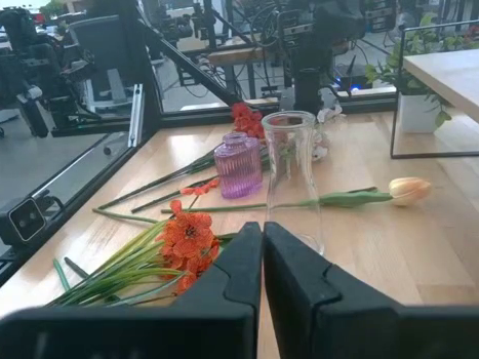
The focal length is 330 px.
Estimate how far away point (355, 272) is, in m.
0.308
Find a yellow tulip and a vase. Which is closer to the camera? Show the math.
Yellow tulip: pixel (410, 188), depth ≈ 37.3 cm
Vase: pixel (293, 208), depth ≈ 30.5 cm
Comparison: 30.5 < 37.3
Closer to the camera: vase
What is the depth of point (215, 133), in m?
0.697
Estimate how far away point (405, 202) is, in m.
0.378
